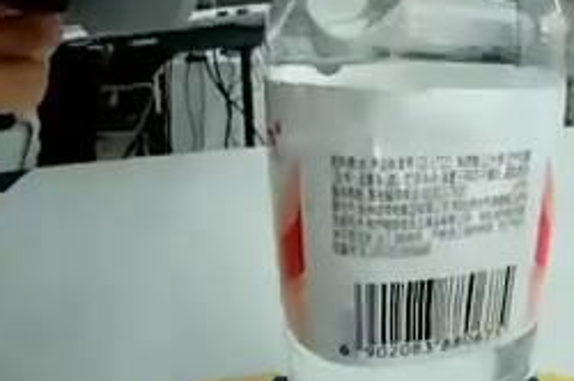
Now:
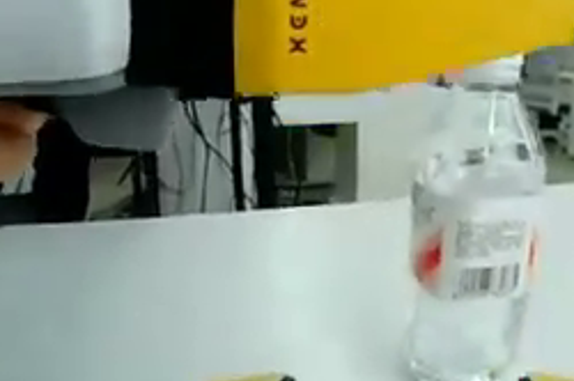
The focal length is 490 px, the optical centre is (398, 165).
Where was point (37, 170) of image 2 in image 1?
[42, 140]
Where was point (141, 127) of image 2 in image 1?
moved
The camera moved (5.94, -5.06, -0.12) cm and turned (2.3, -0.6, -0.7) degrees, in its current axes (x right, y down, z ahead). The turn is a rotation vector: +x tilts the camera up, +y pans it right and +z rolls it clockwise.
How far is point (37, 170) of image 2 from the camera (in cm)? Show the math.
In image 1: (42, 140)
Lens distortion: too large to triangulate
Estimated depth ≈ 145.8 cm
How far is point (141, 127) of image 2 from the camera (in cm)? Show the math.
In image 1: it moved, so can't triangulate
Estimated depth ≈ 8.9 cm
